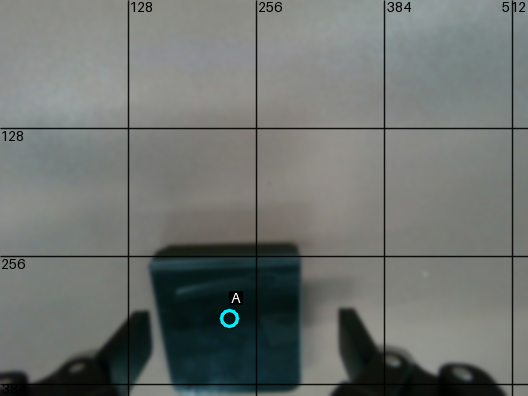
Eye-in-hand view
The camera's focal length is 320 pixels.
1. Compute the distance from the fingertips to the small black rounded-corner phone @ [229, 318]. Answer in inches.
0.5 inches
